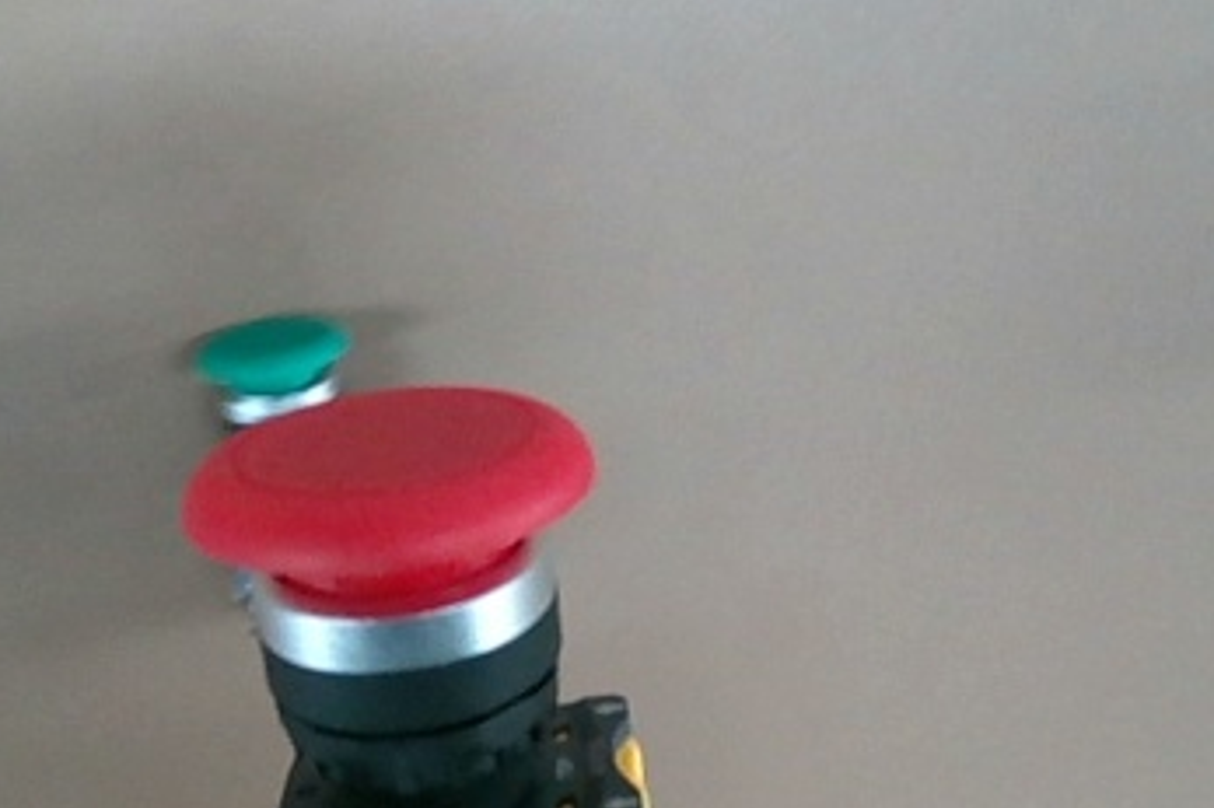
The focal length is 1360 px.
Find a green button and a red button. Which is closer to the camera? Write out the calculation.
Green button: pixel (278, 355), depth ≈ 33.8 cm
Red button: pixel (379, 505), depth ≈ 12.5 cm
Depths: 12.5 < 33.8
Answer: red button
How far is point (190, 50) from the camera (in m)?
0.33
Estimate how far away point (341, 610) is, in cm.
12.8
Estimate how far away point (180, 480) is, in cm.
36.9
